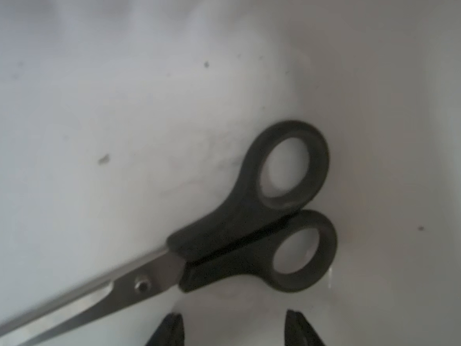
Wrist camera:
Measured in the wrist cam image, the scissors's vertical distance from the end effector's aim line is 2.5 cm up.
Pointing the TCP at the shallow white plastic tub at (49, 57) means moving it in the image up.
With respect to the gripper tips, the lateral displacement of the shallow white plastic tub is 4.5 cm left.
